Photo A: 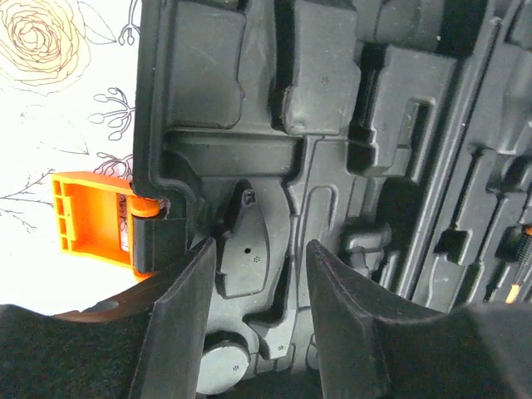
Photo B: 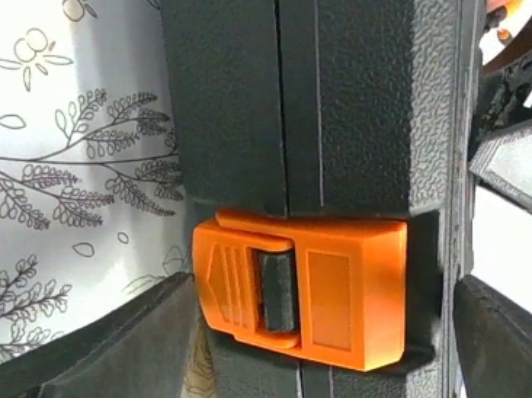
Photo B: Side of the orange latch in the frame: right.
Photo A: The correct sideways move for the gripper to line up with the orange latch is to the left.
